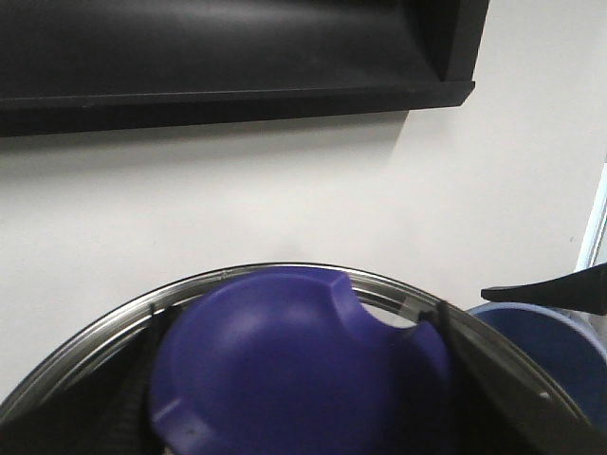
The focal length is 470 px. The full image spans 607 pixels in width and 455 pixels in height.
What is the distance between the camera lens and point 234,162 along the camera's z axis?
0.408 m

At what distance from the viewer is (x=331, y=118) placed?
44.4 centimetres

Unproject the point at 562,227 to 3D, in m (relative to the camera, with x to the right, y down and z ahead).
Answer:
(0.396, 0.028, 0.722)

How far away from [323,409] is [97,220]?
317 millimetres

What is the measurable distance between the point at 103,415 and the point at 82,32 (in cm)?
27.4

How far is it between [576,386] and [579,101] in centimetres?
50.7

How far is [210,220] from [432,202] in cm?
27.4

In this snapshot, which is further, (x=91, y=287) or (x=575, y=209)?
(x=575, y=209)

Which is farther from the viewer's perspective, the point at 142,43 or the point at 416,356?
the point at 142,43

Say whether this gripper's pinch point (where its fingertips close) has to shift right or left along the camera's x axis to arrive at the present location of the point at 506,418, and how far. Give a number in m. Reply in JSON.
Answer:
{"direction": "right", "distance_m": 0.031}

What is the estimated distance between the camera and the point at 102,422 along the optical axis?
0.066 m

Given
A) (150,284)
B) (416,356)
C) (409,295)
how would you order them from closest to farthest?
(416,356) → (409,295) → (150,284)

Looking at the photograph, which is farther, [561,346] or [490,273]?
[490,273]

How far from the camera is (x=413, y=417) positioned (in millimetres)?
91

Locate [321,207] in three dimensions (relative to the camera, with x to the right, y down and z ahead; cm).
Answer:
(1.8, -0.2, 47.4)

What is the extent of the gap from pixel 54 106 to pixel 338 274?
0.222 metres

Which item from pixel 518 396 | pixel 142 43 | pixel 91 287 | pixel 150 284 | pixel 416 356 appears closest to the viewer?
pixel 518 396

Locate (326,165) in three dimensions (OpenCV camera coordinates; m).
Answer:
(0.022, -0.043, 0.460)

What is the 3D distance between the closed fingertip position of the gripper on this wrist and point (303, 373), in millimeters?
17

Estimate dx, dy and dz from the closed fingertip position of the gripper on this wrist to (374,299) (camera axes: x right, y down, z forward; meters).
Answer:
(0.027, 0.001, 0.060)

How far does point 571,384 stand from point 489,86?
37.6 cm

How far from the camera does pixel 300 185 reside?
0.452 metres

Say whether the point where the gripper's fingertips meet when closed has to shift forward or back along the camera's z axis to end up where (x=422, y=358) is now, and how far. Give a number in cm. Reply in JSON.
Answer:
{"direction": "back", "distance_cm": 1.9}

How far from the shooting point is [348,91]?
1.192 feet

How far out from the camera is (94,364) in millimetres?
139

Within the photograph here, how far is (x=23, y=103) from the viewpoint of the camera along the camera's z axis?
0.840ft

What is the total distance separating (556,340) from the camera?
24.1cm
